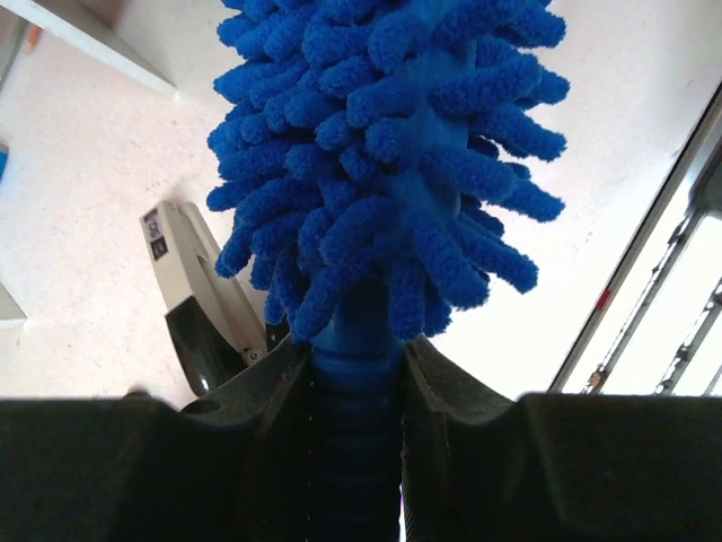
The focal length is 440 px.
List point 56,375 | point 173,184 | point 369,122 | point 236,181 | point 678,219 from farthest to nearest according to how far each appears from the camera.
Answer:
point 56,375, point 173,184, point 678,219, point 236,181, point 369,122

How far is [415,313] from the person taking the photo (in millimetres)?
96

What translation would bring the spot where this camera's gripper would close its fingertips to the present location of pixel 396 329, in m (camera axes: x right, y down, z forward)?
(0.009, -0.005, -0.053)

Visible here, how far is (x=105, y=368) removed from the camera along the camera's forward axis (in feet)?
1.184

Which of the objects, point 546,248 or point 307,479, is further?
point 546,248

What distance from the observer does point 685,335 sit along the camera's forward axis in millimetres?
236

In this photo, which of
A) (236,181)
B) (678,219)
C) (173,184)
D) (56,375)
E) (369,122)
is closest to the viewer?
(369,122)

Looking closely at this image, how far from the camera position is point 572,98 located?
257 mm

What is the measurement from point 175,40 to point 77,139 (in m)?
0.124

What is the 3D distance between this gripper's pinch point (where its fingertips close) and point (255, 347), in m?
0.170

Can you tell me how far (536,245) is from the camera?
0.261m

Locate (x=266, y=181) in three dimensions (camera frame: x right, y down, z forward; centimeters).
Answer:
(-2.4, -2.2, 11.2)

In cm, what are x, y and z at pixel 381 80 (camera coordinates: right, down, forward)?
(0.4, -4.0, 9.3)

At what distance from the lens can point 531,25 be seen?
10.0 centimetres

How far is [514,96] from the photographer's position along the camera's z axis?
0.090 meters

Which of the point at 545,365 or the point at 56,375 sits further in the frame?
the point at 56,375

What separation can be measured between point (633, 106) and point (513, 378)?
0.169 m

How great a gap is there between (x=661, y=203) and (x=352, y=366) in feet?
0.728

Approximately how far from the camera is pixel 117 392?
0.356 meters

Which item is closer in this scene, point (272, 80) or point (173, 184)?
point (272, 80)

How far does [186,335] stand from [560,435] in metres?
0.267

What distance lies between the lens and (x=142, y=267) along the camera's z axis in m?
0.352

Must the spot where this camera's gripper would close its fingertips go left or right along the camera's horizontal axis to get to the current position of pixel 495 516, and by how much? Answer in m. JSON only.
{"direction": "right", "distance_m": 0.017}

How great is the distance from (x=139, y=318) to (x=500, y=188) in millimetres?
339

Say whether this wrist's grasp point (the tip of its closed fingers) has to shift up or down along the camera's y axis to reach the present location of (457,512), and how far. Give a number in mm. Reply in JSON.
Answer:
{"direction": "down", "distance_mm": 16}

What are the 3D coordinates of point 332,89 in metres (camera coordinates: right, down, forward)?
(-0.006, -0.038, 0.094)

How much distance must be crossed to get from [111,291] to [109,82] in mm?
176
